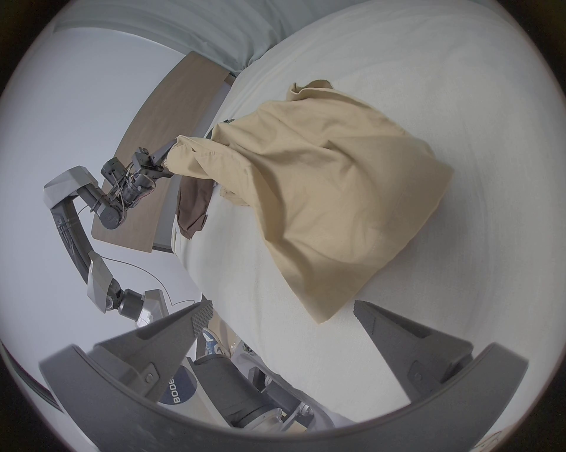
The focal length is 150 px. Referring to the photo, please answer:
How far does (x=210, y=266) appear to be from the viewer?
13.61 inches

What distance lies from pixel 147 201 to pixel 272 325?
3.149ft

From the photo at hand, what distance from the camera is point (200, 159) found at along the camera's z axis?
23.9 cm

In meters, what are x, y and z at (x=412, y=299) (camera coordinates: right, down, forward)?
(0.107, 0.060, 0.095)

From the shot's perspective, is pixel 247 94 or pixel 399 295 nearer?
pixel 399 295

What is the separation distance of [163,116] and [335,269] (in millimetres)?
1210

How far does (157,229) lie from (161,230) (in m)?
0.022

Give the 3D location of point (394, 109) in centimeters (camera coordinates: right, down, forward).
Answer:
(13.7, -14.3, 13.1)

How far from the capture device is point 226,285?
0.282 m

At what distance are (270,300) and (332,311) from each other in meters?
0.098

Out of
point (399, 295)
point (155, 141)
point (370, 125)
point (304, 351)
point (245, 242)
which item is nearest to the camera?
point (399, 295)

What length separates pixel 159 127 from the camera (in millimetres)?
674

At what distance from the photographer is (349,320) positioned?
125 millimetres

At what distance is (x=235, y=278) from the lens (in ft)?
0.870

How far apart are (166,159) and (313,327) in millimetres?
405

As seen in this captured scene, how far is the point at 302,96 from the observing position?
0.468ft

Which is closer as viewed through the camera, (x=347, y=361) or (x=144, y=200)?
(x=347, y=361)

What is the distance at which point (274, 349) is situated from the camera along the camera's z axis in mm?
173

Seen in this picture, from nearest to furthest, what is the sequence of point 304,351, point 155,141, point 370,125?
point 370,125, point 304,351, point 155,141

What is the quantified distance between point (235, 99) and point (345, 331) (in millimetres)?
947

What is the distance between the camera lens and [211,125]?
0.798 m

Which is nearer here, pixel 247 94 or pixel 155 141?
pixel 247 94

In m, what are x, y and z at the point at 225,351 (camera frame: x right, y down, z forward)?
(-0.373, 0.803, 0.779)
